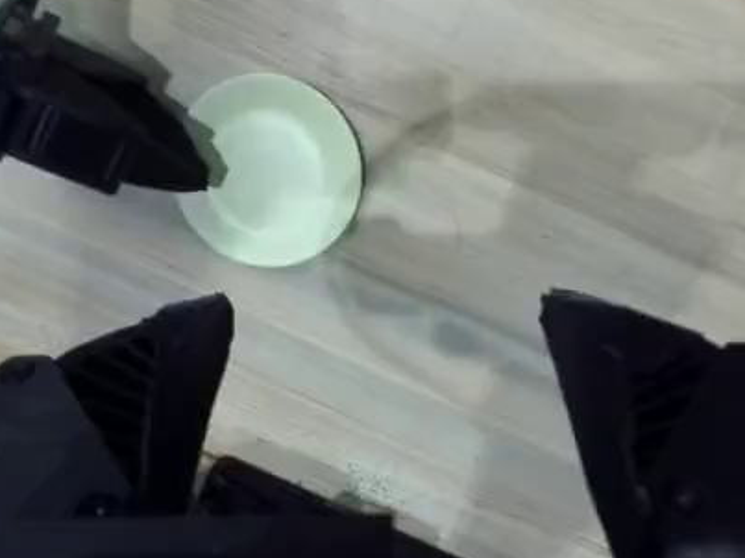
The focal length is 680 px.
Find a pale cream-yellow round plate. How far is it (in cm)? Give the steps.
Position in the image: (274, 217)
Edge pixels: (260, 264), (284, 79)
Apparent size = √((284 - 260)² + (264 - 79)²) = 187 px
True size ≈ 11.1 cm
Depth = focal length × true size / apparent size = 680 × 11.1 / 187 = 40.4 cm
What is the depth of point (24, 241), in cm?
43.4
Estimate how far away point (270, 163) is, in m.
0.40
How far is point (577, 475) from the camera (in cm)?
43.7
